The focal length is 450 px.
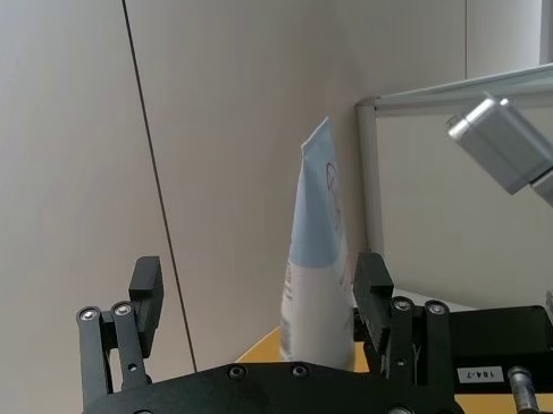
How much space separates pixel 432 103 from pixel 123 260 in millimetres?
549

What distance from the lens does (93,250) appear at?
499 mm

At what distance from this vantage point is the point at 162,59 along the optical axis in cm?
51.6

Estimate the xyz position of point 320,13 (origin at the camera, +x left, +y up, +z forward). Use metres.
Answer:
(-0.068, 0.304, 0.710)

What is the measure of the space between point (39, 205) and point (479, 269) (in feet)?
2.334

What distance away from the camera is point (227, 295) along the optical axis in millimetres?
689

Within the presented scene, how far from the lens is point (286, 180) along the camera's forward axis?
734 mm

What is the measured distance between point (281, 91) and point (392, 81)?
1.063 feet

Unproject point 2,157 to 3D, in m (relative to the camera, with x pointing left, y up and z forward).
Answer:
(0.260, 0.048, 0.405)

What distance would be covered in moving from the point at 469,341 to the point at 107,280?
40.8 cm

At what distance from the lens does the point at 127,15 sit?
1.557 ft

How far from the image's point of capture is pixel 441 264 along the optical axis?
852 millimetres

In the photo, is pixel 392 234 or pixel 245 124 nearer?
pixel 245 124

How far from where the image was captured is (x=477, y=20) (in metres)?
1.106

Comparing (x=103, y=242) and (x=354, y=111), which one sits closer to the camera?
(x=103, y=242)

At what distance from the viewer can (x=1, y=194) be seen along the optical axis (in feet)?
1.345

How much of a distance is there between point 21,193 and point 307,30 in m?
0.477

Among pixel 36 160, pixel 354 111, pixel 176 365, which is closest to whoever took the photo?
pixel 36 160

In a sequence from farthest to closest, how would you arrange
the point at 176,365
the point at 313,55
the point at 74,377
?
the point at 313,55 > the point at 176,365 > the point at 74,377

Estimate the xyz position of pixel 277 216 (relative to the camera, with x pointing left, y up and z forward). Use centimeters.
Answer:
(-0.1, -1.5, 73.9)

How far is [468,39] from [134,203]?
0.923 metres

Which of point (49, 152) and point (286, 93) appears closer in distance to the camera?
point (49, 152)

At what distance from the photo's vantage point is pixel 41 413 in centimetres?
47.0
